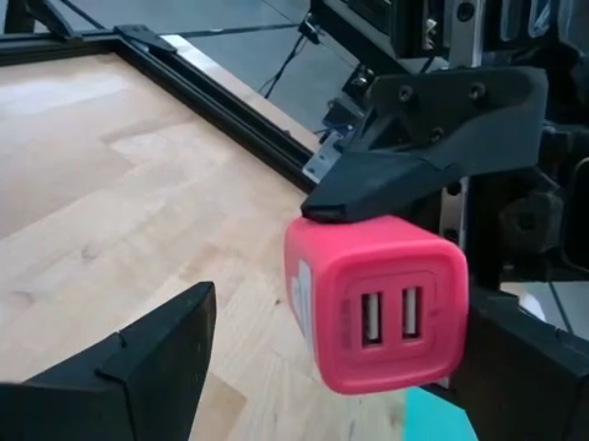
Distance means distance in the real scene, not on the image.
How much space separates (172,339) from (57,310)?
0.202m

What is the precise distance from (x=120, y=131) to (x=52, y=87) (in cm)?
7.7

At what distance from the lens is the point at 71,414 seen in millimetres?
46

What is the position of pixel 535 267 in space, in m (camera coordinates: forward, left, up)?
(0.154, -0.092, -0.018)

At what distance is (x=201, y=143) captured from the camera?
44.8cm

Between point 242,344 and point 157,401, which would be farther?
point 242,344

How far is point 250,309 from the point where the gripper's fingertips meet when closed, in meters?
0.217

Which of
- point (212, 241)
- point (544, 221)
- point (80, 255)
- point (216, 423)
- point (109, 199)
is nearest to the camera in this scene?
point (544, 221)

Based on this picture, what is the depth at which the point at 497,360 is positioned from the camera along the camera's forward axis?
77mm

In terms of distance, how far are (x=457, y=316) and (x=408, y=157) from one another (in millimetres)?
49

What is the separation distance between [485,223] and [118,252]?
0.243m

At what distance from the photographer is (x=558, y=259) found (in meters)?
0.151

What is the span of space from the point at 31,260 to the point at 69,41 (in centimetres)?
28.6

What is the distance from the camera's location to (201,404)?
241 mm

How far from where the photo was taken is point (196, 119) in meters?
0.482

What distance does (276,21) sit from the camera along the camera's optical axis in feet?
14.796

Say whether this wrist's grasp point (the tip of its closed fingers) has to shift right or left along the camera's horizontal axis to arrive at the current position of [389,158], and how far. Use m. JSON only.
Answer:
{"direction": "right", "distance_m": 0.021}

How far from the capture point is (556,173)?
0.479 ft

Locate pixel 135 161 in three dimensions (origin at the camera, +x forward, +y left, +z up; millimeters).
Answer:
(367, 149, 56)

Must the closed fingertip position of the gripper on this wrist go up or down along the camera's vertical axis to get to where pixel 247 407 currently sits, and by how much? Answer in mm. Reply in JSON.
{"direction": "down", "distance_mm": 102}

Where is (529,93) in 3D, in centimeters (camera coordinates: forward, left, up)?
(11.6, -6.8, 3.7)

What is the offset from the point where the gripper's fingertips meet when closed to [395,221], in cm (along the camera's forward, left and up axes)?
(-1.1, -1.8, 2.0)

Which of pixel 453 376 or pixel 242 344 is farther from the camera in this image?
pixel 242 344

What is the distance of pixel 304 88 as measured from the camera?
314.1 centimetres

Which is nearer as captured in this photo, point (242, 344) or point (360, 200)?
point (360, 200)

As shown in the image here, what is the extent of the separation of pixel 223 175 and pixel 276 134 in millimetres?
130

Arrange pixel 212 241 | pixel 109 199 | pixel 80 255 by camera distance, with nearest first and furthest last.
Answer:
pixel 80 255
pixel 109 199
pixel 212 241
